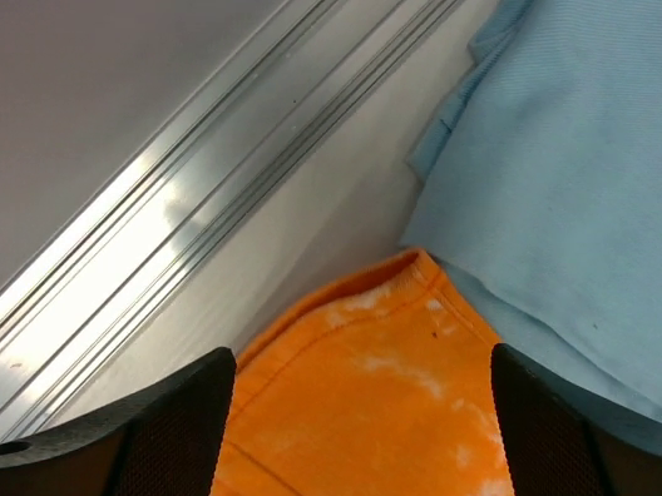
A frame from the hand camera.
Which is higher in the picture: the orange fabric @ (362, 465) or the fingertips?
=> the fingertips
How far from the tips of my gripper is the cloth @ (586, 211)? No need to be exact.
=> about 6 in
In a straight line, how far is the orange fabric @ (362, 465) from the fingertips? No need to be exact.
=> about 5 in
